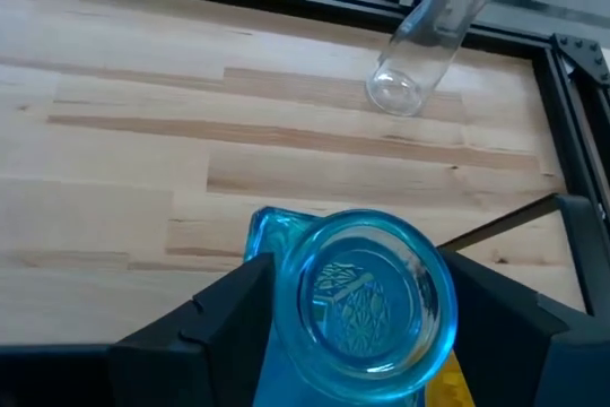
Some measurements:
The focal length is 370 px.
Measured from the fingertips, the blue vase is 2.0 cm away.
